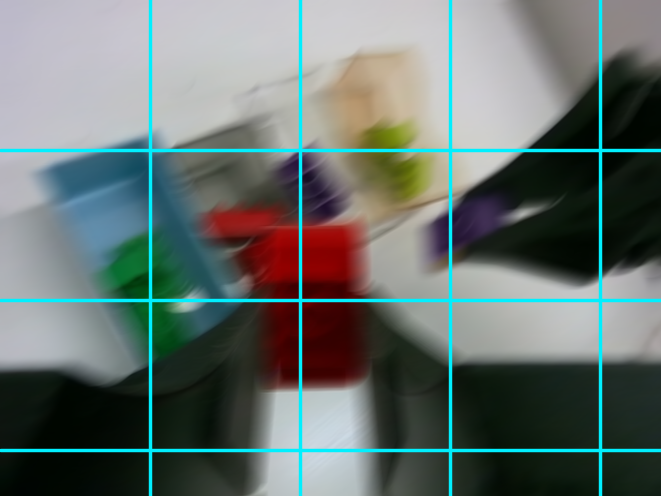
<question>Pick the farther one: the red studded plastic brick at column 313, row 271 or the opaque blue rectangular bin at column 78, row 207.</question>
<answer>The opaque blue rectangular bin.</answer>
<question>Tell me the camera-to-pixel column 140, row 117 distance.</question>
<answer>About 0.354 m.</answer>
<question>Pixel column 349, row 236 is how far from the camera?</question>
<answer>About 0.137 m.</answer>
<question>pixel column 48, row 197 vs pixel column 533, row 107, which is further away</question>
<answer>Pixel column 533, row 107.</answer>
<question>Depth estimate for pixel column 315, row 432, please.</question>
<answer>About 0.358 m.</answer>
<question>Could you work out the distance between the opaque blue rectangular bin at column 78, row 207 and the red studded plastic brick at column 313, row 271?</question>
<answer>About 0.268 m.</answer>
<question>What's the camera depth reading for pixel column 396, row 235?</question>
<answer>About 0.443 m.</answer>
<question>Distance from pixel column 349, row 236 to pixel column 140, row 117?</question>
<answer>About 0.301 m.</answer>
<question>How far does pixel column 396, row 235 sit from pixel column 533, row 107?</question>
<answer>About 0.340 m.</answer>
